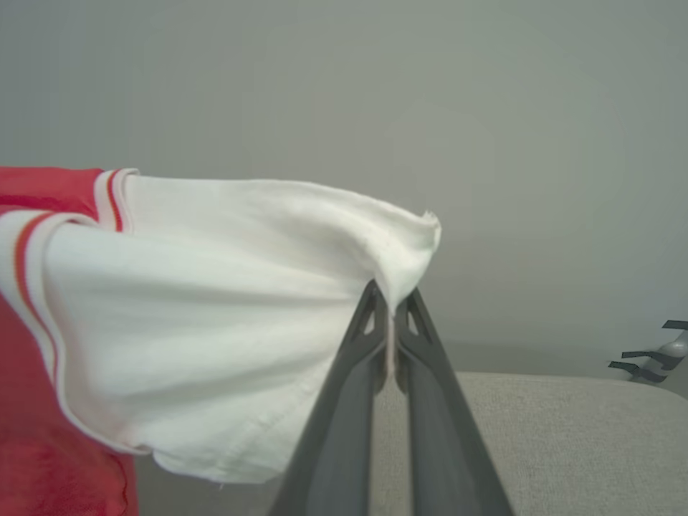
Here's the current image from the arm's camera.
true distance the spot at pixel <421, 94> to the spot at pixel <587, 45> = 0.153 m.
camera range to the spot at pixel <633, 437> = 0.320 m.
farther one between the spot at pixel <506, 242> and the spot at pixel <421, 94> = The spot at pixel <506, 242>.
